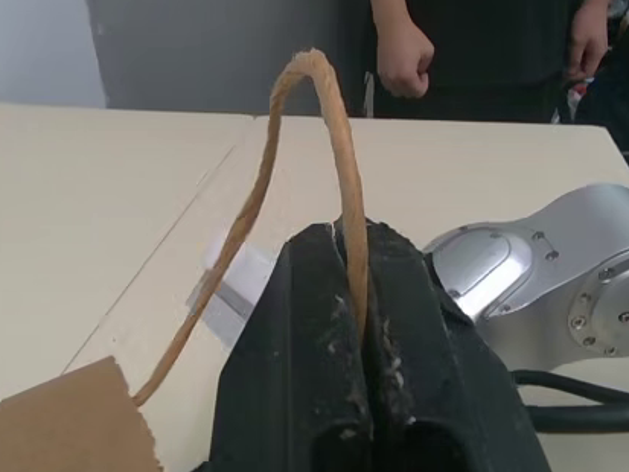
In camera coordinates, the spot at (x=159, y=220) has a depth of 20.5 inches.
Measured from the camera, the spot at (x=121, y=267) is 18.3 inches away.
Seen from the camera, the spot at (x=296, y=277) lies at a depth of 2.8 inches.
The picture puts the spot at (x=608, y=142) at a depth of 25.9 inches.
